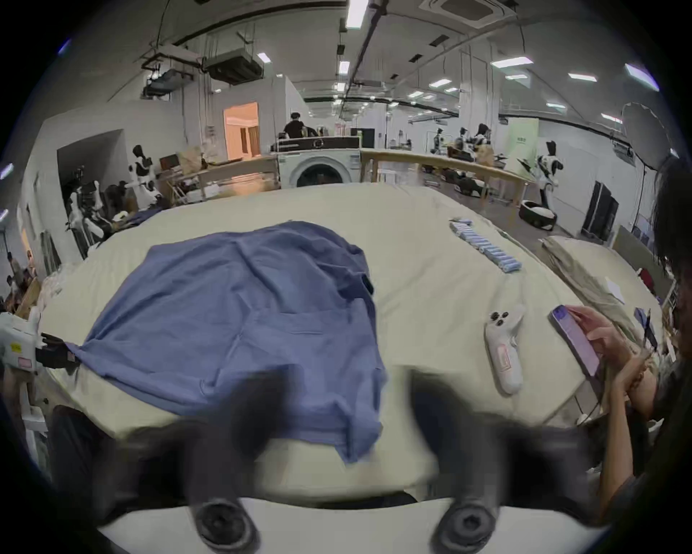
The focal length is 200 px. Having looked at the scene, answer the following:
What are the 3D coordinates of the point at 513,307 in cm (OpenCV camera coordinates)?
(30.2, 5.5, 28.6)

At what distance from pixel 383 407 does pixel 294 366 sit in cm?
10.3

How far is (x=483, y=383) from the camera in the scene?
0.19 meters

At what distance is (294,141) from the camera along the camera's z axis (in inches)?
46.79

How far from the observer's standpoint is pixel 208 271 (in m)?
0.35

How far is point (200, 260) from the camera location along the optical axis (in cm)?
38.3

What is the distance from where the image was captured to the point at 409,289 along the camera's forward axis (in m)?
0.33

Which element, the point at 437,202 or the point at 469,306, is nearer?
the point at 469,306

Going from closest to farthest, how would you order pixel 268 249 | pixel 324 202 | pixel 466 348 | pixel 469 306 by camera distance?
1. pixel 466 348
2. pixel 469 306
3. pixel 268 249
4. pixel 324 202

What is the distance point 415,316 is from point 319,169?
1.38 metres

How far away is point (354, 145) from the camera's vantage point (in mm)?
1241

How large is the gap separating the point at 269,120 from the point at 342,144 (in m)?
5.30

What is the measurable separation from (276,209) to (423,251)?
0.53 meters

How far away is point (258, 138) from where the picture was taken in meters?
4.82

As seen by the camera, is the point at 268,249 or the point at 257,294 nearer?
the point at 257,294

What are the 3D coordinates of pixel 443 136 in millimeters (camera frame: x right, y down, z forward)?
(2918, -4240, 4762)

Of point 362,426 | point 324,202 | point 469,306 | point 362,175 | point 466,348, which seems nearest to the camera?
point 362,426

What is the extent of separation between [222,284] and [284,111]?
21.169 ft

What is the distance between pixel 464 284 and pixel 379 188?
727 mm

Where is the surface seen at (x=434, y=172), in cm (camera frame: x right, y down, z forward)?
(260.8, -308.9, 521.5)

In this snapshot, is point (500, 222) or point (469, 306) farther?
point (500, 222)

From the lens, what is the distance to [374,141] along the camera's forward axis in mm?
6498

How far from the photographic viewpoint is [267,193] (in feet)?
3.12
